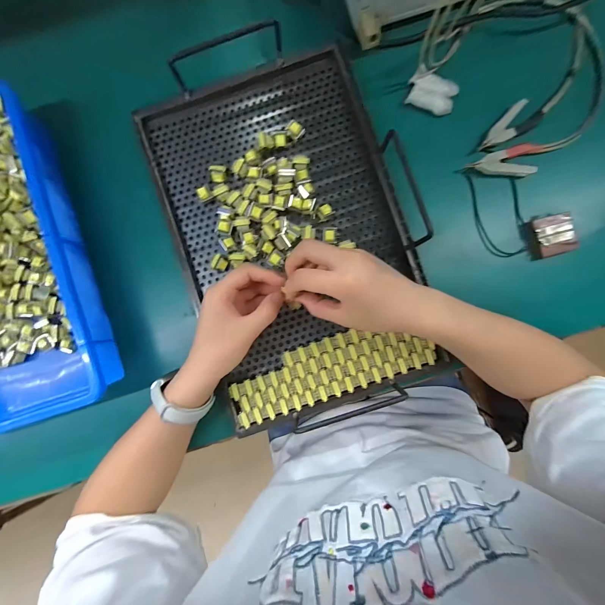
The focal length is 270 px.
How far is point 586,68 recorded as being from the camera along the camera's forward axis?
0.347 meters

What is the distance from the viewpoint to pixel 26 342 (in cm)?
33.5

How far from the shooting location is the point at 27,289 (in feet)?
1.097

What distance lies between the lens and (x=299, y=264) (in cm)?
26.2

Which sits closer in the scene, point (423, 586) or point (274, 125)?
point (423, 586)

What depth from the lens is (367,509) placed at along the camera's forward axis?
278 mm

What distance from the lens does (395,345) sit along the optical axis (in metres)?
0.325

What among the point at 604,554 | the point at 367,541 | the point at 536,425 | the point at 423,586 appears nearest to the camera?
the point at 604,554

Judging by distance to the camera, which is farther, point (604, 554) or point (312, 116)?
point (312, 116)

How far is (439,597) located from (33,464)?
64.6 centimetres

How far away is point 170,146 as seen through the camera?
0.352 m

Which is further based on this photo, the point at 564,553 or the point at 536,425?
the point at 536,425

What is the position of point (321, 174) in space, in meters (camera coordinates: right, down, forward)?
(0.024, -0.163, 0.348)

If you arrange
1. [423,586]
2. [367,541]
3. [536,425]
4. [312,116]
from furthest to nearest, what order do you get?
[312,116] → [536,425] → [367,541] → [423,586]

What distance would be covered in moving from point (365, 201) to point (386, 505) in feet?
1.113

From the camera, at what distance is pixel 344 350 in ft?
1.073

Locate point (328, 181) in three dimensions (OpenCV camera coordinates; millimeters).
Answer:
(32, -153, 347)

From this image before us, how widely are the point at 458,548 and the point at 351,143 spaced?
0.415 meters

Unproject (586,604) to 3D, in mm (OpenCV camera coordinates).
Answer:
(157, 167, 152)

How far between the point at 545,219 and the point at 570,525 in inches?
12.63

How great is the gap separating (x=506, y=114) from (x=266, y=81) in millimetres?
305

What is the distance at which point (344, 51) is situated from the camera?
33.5 cm

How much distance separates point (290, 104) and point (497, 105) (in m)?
0.263
